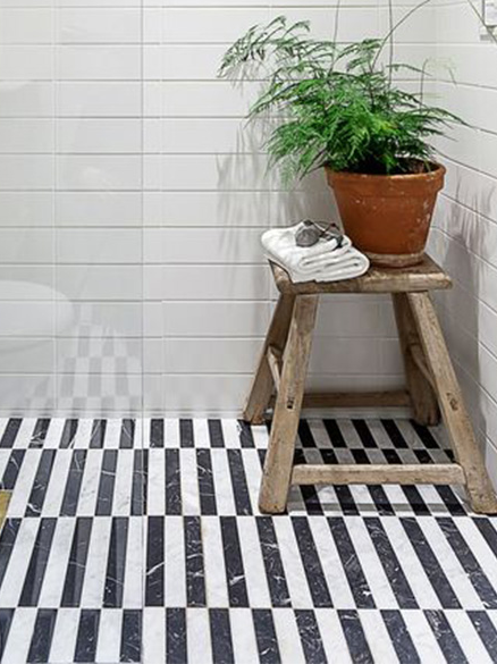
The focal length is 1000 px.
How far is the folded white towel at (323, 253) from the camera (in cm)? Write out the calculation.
Edge pixels: (266, 257), (365, 255)
Actual size ≈ 23.7 cm
Apparent size = √((365 − 266)² + (257 − 255)²) = 99 px
Distance = focal length × actual size / apparent size = 1000 × 23.7 / 99 = 239.4 cm
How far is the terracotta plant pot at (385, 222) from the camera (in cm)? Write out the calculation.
Edge pixels: (325, 174), (445, 174)
Actual size ≈ 29.8 cm
Apparent size = 445 − 325 = 120 px
Distance = focal length × actual size / apparent size = 1000 × 29.8 / 120 = 248.3 cm
